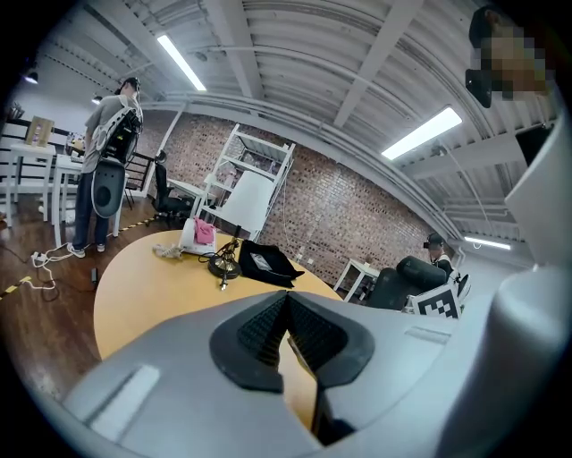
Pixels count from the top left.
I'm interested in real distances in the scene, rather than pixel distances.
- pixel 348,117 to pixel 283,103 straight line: 4.2ft
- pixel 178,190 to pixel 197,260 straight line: 7.7ft
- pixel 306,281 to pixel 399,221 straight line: 10.0ft
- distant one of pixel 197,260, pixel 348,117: pixel 348,117
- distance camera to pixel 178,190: 6.6ft
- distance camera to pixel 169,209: 5.7ft
